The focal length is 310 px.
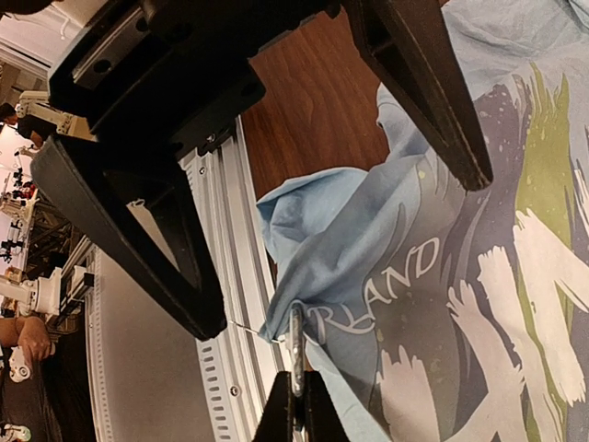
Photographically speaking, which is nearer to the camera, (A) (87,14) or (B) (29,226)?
(A) (87,14)

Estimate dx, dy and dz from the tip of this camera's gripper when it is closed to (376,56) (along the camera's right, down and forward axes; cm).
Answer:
(2.5, -11.0, 0.3)

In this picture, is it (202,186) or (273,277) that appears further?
(202,186)

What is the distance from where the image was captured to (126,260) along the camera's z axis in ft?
0.254

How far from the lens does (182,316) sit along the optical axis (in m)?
0.082

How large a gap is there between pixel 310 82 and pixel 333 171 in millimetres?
137

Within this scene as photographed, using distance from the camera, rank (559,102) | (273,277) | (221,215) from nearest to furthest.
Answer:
(559,102) < (273,277) < (221,215)

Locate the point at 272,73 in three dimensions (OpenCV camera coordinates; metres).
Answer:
(-0.034, -0.192, 0.381)

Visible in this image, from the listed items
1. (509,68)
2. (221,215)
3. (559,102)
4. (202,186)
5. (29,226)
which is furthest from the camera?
(29,226)

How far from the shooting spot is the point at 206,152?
16.12 inches

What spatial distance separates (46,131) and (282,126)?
3.268 metres

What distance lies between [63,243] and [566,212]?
4.040 meters

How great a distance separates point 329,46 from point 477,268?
292 mm

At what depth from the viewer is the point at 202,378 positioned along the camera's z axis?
303 millimetres

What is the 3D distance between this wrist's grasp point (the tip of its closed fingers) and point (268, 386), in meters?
0.190

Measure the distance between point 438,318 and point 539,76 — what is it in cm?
20.3

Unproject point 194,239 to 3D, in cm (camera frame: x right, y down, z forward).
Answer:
(-3.7, 0.7, 10.8)

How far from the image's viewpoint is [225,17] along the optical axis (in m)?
0.072

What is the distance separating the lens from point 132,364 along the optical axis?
15.86 inches

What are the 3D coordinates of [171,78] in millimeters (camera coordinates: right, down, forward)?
(-43, -48, 93)

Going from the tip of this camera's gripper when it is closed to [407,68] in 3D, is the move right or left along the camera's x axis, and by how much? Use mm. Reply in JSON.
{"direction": "right", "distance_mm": 34}

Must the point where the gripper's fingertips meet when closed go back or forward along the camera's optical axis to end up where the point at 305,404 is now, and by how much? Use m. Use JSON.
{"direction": "back", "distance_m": 0.019}

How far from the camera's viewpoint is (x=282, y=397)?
0.075m

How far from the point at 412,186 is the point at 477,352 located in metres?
0.122

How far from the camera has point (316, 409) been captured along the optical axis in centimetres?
6.8

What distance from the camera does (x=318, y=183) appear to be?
26.4 cm
